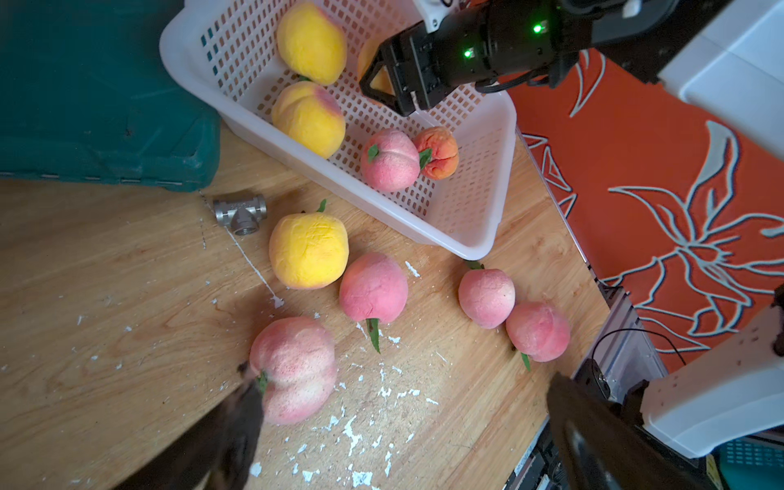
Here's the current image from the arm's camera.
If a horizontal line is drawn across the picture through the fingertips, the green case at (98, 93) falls above it.
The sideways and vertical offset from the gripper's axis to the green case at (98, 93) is 23.5cm to the left and 8.5cm up.
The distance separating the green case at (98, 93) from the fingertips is 30.6cm.
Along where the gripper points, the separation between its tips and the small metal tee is 18.8cm.
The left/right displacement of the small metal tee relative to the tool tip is 15.3cm to the left.
